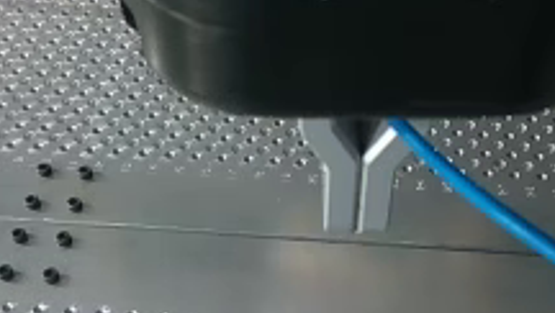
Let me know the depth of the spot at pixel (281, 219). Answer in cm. 55.1 cm
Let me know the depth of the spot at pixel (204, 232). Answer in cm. 54.5 cm
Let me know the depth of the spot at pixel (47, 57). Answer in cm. 66.6 cm
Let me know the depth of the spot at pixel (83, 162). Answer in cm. 58.7 cm
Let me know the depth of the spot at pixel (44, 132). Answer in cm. 60.9 cm
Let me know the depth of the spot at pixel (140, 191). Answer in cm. 56.9 cm
